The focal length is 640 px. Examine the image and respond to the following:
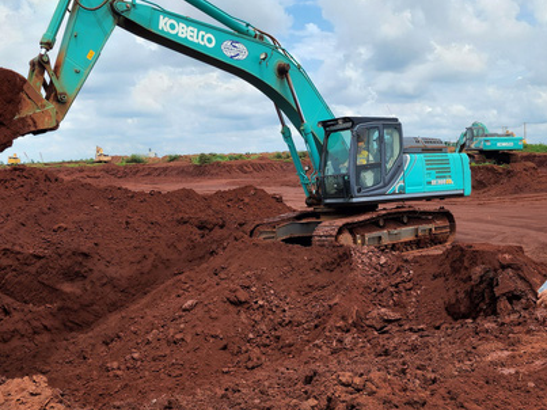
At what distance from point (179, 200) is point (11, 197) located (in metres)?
3.58

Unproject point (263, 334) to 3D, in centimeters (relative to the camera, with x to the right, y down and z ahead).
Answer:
(-12, 166, 813)

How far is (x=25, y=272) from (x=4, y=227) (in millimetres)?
1838

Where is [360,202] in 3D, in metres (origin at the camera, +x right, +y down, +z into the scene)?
(1.64, -0.03, 12.07)

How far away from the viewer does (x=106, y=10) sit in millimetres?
10744

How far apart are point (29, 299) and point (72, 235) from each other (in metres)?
1.76

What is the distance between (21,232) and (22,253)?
1148mm

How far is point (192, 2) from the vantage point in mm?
11752

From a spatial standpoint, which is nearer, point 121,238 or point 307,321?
point 307,321

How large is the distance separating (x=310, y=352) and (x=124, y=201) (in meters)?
8.14

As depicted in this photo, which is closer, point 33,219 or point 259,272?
point 259,272

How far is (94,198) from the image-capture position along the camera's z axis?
14.1 m

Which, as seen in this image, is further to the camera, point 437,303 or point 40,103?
point 40,103

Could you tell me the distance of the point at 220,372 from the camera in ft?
23.9

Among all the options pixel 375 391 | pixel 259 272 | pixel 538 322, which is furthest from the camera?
pixel 259 272

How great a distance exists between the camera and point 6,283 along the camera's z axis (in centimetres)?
999

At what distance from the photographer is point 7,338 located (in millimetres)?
8469

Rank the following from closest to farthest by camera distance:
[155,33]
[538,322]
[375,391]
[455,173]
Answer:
[375,391], [538,322], [155,33], [455,173]

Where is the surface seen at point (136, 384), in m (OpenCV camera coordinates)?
(-1.56, 2.05, 7.27)

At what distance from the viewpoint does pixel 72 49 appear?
1034 centimetres

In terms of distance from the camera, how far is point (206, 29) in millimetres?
11652

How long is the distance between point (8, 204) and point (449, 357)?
10.1m

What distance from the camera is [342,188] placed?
11929 millimetres
